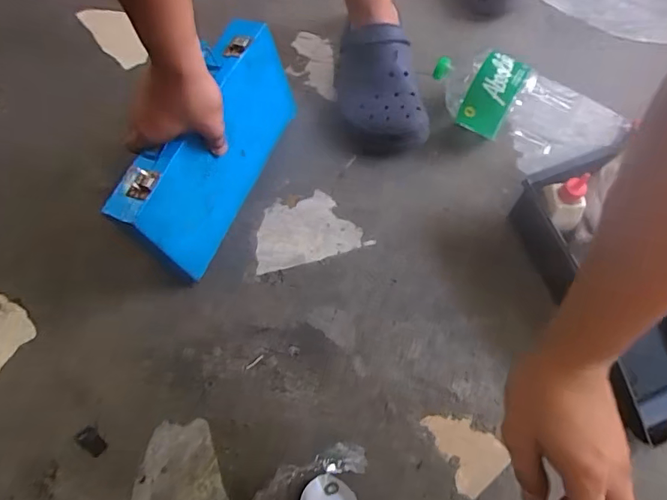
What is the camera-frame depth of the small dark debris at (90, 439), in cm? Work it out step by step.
Edges: (82, 429), (100, 455)
Actual span parallel to the image plane ≈ 3.8 cm
Span in pixels = sqrt((100 - 82)^2 + (455 - 429)^2) = 32 px
Focal length ≈ 460 px
Distance from the camera = focal length * actual span / span in pixels = 460 * 3.8 / 32 = 54.6 cm
